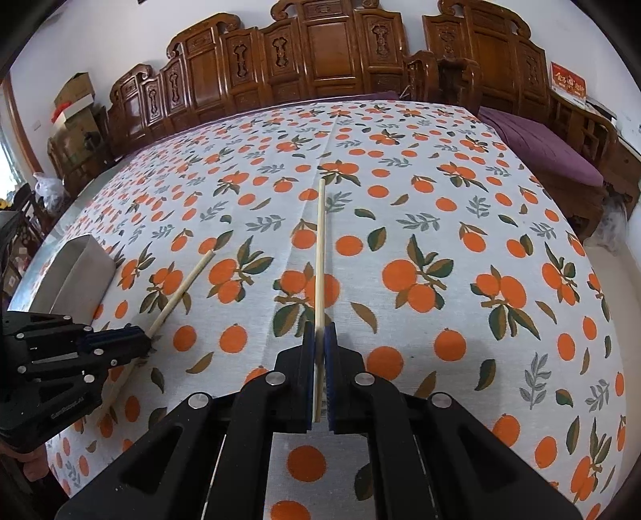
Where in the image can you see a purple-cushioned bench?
(537, 148)

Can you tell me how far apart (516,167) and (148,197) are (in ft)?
1.851

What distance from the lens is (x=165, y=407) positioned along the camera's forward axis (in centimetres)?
12.3

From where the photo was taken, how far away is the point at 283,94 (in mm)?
983

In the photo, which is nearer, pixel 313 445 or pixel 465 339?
pixel 313 445

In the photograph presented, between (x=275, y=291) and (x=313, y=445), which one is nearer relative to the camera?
(x=313, y=445)

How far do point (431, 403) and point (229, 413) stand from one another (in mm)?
65

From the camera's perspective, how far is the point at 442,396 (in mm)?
66

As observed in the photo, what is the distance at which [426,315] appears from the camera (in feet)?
0.465

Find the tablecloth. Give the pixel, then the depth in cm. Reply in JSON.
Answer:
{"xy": [441, 224], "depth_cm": 18.7}

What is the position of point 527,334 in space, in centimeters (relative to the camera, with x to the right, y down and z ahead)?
(13.8, 4.3, 11.6)

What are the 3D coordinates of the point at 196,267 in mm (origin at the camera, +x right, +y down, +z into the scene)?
(-108, -2, 199)

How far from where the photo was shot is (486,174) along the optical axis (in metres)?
0.229

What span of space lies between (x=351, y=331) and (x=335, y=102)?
54.8cm

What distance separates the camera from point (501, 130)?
19.68 inches

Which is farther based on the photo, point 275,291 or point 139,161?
point 139,161

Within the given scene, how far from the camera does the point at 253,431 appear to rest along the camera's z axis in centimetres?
5.5

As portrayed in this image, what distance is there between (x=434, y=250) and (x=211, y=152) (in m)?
0.414

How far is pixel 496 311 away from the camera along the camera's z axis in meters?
0.132
